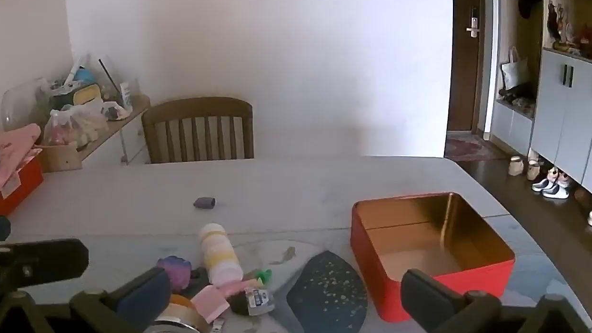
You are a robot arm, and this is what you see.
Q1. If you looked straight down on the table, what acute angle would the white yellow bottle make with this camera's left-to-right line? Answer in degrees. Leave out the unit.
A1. 67

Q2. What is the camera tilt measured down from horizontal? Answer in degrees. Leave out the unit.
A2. 24

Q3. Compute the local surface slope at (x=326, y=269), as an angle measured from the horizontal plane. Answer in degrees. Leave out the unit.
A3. 0

